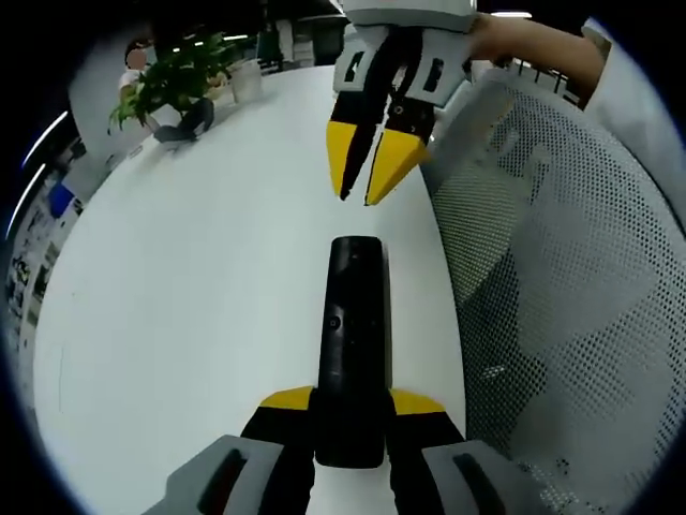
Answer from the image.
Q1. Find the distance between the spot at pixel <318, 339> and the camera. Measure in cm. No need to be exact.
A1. Approximately 16 cm.

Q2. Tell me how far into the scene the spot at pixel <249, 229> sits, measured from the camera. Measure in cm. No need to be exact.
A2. Approximately 21 cm.

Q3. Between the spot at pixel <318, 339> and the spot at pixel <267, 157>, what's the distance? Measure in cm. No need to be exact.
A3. Approximately 27 cm.

